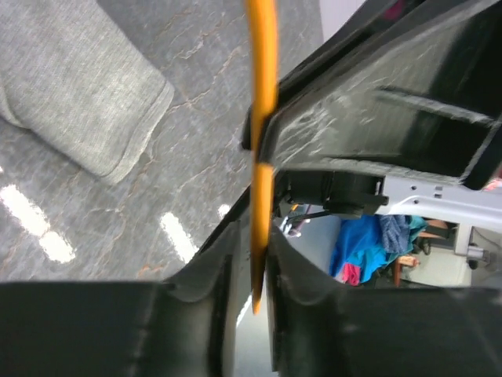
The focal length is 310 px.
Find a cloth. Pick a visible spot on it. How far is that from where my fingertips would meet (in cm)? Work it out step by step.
Where the fingertips would meet: pixel (252, 228), depth ≈ 14.9 cm
Cloth: pixel (77, 86), depth ≈ 18.7 cm
Ahead = object depth − fingertip depth = 18.7 − 14.9 = 3.8 cm
Right of the fingertips ≈ -10.8 cm
Down from the fingertips ≈ -8.2 cm
Total distance = √(ahead² + right² + down²) = √(3.8² + (-10.8)² + (-8.2)²) = 14.1 cm
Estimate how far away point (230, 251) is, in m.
0.10
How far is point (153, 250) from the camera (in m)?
0.28
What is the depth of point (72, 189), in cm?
20.8
